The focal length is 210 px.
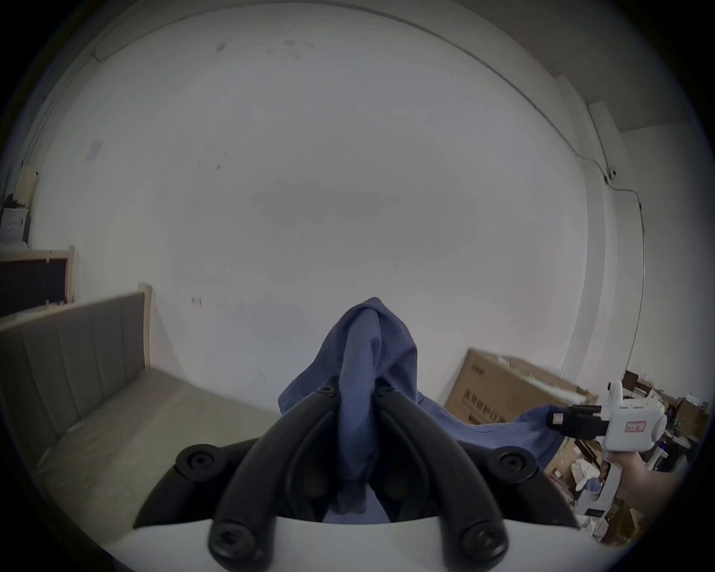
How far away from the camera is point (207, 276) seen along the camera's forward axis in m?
0.672

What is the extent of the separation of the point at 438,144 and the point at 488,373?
1.075m

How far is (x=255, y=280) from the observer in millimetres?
718

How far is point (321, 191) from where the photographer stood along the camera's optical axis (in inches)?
28.94

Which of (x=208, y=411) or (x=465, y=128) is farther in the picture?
(x=465, y=128)

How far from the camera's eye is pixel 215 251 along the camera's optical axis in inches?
26.38

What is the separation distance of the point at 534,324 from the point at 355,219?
1332mm

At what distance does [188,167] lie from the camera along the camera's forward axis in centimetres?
59.3

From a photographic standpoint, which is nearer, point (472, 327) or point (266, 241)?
point (266, 241)

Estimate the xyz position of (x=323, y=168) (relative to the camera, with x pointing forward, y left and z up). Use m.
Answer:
(0.726, 0.134, 0.454)

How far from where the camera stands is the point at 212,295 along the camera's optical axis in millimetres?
684

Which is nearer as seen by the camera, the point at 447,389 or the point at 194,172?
the point at 194,172

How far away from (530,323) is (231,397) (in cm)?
173.5

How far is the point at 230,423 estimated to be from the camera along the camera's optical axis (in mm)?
582

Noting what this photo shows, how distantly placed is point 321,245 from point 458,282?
62.5 centimetres

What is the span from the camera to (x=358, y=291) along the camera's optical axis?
80.8 centimetres

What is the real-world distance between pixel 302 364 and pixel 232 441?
0.409 m

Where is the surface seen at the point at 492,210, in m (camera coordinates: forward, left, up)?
(0.915, -0.700, 0.396)

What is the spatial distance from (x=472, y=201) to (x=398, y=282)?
56.0cm

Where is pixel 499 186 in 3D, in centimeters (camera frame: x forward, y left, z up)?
(91.6, -78.3, 55.7)

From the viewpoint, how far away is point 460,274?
2.963ft
